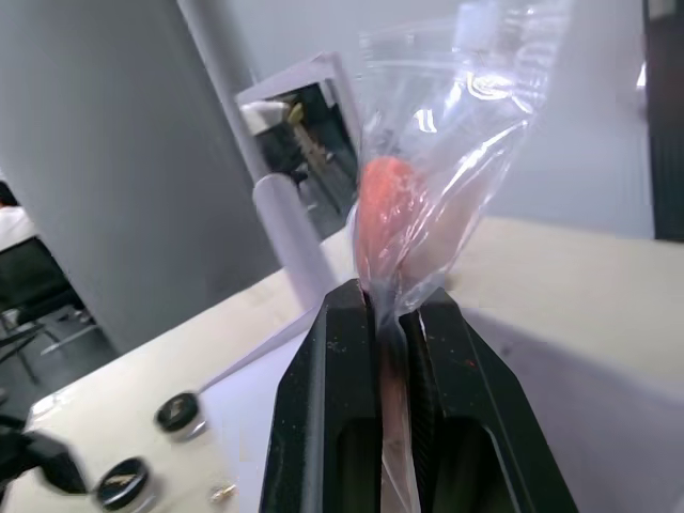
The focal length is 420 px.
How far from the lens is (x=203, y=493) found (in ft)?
1.27

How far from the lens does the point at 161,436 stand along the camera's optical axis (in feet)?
1.58

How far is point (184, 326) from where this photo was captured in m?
0.74

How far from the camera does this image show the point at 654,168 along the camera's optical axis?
520 mm

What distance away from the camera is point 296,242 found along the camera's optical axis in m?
0.34

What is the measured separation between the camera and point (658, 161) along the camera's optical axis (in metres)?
0.51

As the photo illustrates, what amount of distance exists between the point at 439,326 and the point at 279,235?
27.8 cm

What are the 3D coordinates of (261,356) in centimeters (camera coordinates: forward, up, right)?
(34.8, -8.7, -6.9)

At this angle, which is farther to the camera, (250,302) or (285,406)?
(250,302)

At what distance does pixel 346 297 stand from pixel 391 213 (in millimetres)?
19

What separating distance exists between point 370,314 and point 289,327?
29.8 cm

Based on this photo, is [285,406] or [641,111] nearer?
[285,406]

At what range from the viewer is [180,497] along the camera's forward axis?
392 millimetres

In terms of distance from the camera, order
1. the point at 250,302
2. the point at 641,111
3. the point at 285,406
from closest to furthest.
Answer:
1. the point at 285,406
2. the point at 641,111
3. the point at 250,302

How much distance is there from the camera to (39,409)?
2.144 ft

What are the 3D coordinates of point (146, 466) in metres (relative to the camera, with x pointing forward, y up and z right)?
(0.410, -0.212, -0.196)

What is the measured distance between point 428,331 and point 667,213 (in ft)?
2.01

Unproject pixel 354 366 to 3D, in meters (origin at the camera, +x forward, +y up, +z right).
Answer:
(0.062, -0.017, 0.001)

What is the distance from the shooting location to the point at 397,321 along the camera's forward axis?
0.239ft

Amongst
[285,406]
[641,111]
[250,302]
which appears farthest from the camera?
[250,302]
